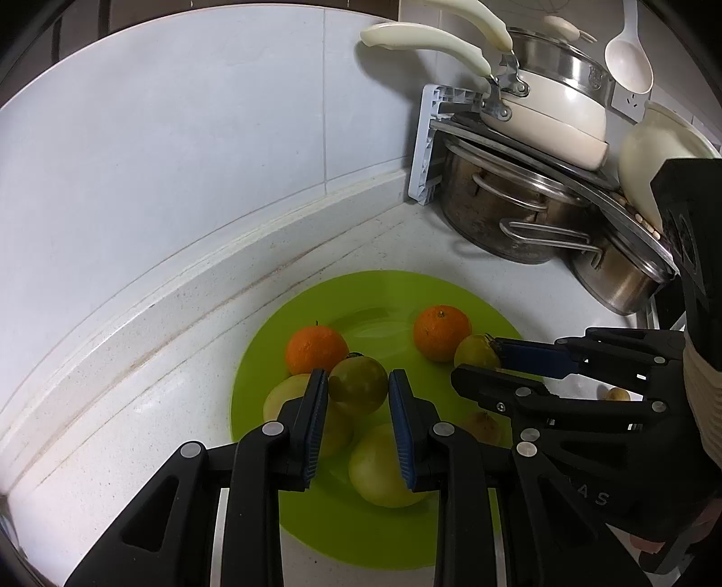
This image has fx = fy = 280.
Input: whether pixel (307, 522) is farther from the viewer than pixel (428, 390)
(Y/N)
Output: N
Input: Distance of pixel (237, 197) from camera < 49 centimeters? (Y/N)
Output: Y
Input: Which is the far one, pixel (131, 337) or pixel (187, 105)? Reply in plain English.
Output: Between pixel (131, 337) and pixel (187, 105), the object deeper in the scene is pixel (131, 337).
Input: Give me the depth of pixel (142, 269). Reply in plain English.
Output: Pixel (142, 269) lies at roughly 16.8 centimeters from the camera.
Input: distance camera pixel (566, 211)
Reply in plain English.
Output: Pixel (566, 211) appears at a camera distance of 22.8 centimeters.
Input: how far apart pixel (428, 390) and pixel (237, 197)
Reply in plain English.
Output: The direct distance between pixel (428, 390) and pixel (237, 197) works out to 21.5 centimeters.
